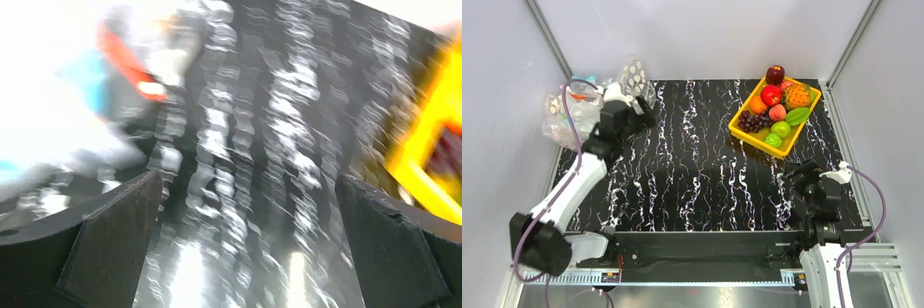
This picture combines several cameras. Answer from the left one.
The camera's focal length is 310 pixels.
the orange strip at (x=126, y=62) horizontal side vs hand: Left
left/right shift for the tray at (x=440, y=133): Right: 11.3 inches
the tray at (x=440, y=133) forward offset from the jaw tips along the gripper's pointing direction: 9.1 inches
gripper advance to level with the orange strip at (x=126, y=62): 9.1 inches
